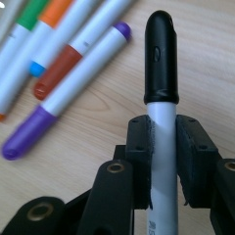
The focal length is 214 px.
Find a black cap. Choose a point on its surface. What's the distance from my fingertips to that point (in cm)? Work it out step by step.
Where the fingertips would meet: pixel (160, 130), depth ≈ 11.2 cm
Black cap: pixel (161, 74), depth ≈ 10.0 cm
Forward = object depth − fingertip depth = 10.0 − 11.2 = -1.2 cm
Right of the fingertips ≈ 0.0 cm
Down from the fingertips ≈ -2.7 cm
Straight-line distance = √(forward² + right² + down²) = √((-1.2)² + 0.0² + (-2.7)²) = 3.0 cm
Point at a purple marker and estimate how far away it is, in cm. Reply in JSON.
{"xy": [69, 93], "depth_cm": 15.9}
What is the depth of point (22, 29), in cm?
17.2
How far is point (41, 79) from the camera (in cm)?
16.1
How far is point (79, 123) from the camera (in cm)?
16.7
